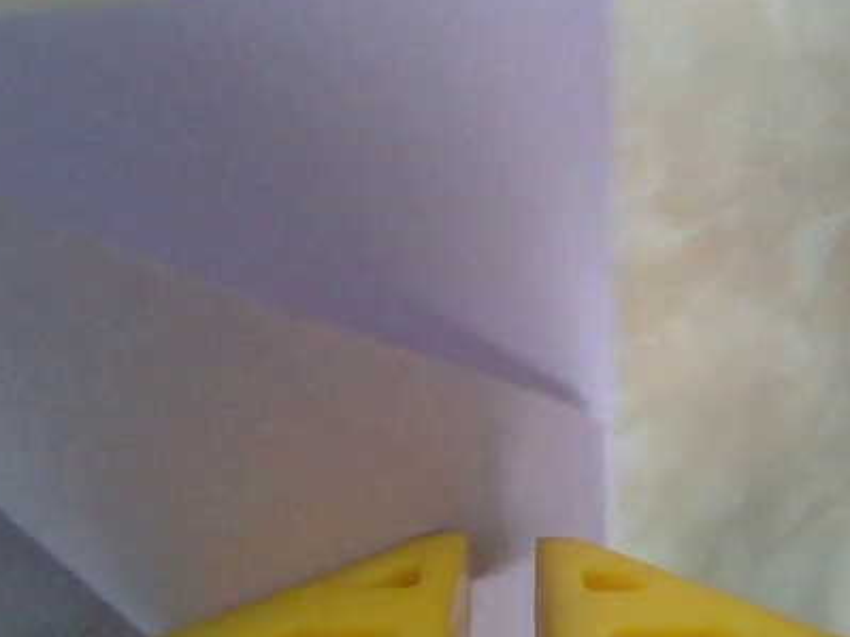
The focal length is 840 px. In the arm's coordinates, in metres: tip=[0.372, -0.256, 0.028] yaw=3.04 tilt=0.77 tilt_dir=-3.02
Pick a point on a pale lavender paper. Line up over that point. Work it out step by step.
Pale lavender paper: at (371, 156)
Spot straight below the gripper: (445, 536)
Offset right in the picture ≈ -0.009 m
Offset up in the picture ≈ 0.046 m
Picture right, in the arm's axes = (cos(yaw), sin(yaw)) = (cos(3.04), sin(3.04)) = (-0.995, 0.101)
Picture up, in the arm's axes = (-sin(yaw), cos(yaw)) = (-0.101, -0.995)
Move = offset right × picture right + offset up × picture up = -0.009 × (-0.995, 0.101) + 0.046 × (-0.101, -0.995) = (0.004, -0.047) m
Goal = tip + move = (0.372, -0.256) + (0.004, -0.047) = (0.376, -0.303) m
Distance to move = √(0.004² + (-0.047)²) = 0.047 m
Lined up before the move (within 0.02 m)? 0.047 ≥ 0.02, so no
